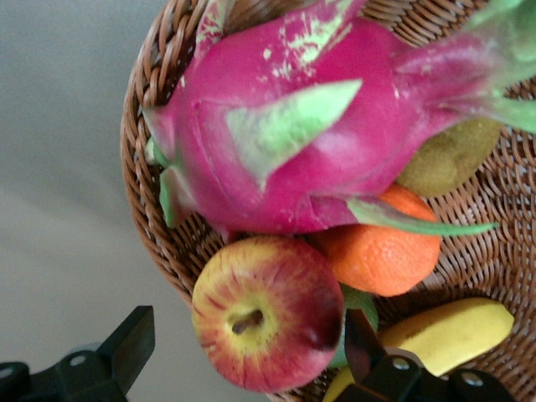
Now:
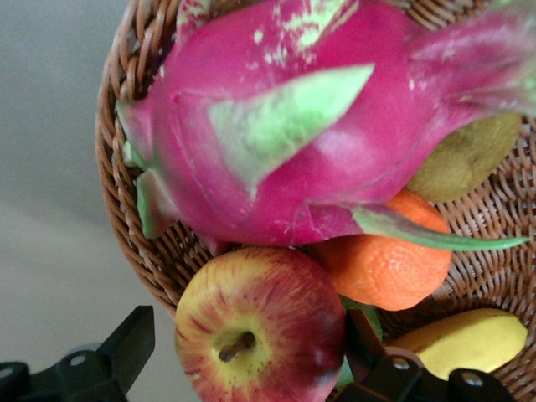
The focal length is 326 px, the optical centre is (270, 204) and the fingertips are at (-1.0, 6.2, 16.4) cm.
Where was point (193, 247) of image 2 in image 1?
[204, 238]
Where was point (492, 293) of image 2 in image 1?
[482, 284]
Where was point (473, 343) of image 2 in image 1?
[462, 328]
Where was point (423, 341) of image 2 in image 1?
[416, 326]
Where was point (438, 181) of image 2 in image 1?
[427, 177]
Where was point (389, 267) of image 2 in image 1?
[382, 255]
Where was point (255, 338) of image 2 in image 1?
[263, 315]
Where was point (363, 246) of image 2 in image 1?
[359, 236]
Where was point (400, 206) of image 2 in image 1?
[392, 200]
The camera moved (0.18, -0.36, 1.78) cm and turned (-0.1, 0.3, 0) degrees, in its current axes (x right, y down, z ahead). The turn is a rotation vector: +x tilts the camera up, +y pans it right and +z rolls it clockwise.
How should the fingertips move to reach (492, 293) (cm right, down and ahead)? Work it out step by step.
Same point in image 1: (482, 284)
Lens distortion: small
Without the rotation = (482, 284) rotated by (0.1, -0.3, 0) degrees = (479, 283)
Parallax in x = 479 - 492 = -13 px
Pixels from centre = 479 - 270 = 209 px
Depth = (focal length · move right - pixels from centre · move ahead) / parallax = (326 · 0.18 - 209 · 1.78) / (-13) = (58.68 - 372.02) / (-13) = -313.34 / (-13) = 24.1 cm
Right of the camera ≈ 16.7 cm
Down from the camera ≈ 6.7 cm
Offset = (right, down, depth) - fingertips = (16.7, 6.7, 24.1) - (-1.0, 6.2, 16.4) = (17.7, 0.5, 7.7) cm
Between the fingers? no
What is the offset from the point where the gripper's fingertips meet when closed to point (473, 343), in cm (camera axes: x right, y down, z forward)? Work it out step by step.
Same point in image 1: (462, 328)
Lens distortion: small
Without the rotation = (462, 328) rotated by (0.1, -0.3, 0) degrees = (460, 327)
Parallax in y = 327 - 343 = -16 px
Pixels from centre = 327 - 204 = 123 px
Depth = (focal length · move down - pixels from centre · move ahead) / parallax = (326 · (-0.36) - 123 · 1.78) / (-16) = (-117.36 - 218.94) / (-16) = -336.3 / (-16) = 21.0 cm
Right of the camera ≈ 13.3 cm
Down from the camera ≈ 9.1 cm
Offset = (right, down, depth) - fingertips = (13.3, 9.1, 21.0) - (-1.0, 6.2, 16.4) = (14.3, 2.9, 4.6) cm
Between the fingers? no
